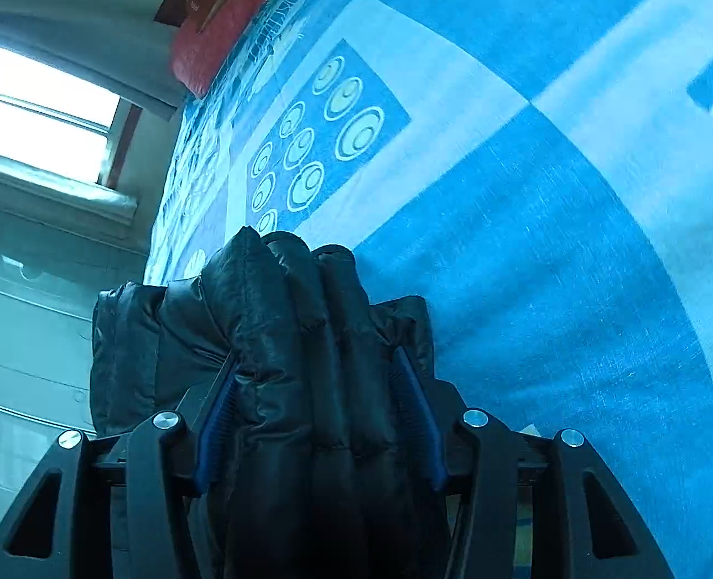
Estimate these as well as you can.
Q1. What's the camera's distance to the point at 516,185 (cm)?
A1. It's about 9.2cm away.

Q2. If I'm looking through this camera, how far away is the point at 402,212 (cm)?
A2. Looks like 12.8cm.

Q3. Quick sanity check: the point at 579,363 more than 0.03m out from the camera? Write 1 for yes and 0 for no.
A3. 1

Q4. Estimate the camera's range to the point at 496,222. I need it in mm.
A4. It's 96mm away.

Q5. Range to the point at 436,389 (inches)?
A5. Maybe 3.4in.

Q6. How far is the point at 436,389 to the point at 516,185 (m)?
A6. Somewhere around 0.064m.

